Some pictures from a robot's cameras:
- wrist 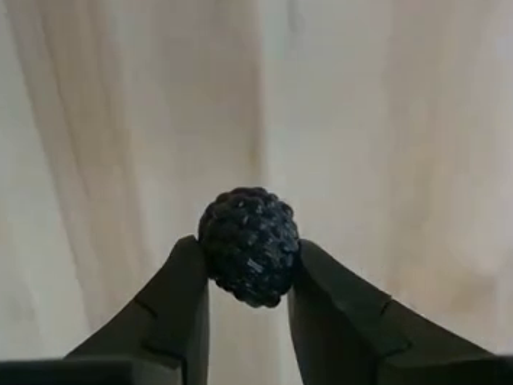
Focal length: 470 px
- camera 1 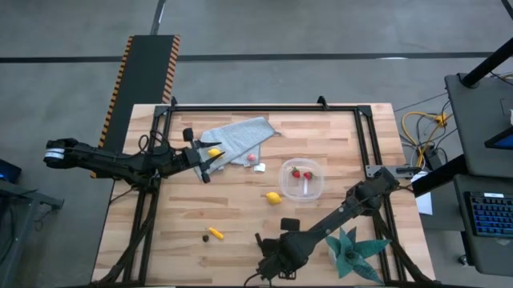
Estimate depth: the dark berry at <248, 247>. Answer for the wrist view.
About 9.4 cm
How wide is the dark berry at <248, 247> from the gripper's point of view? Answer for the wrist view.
About 2.0 cm
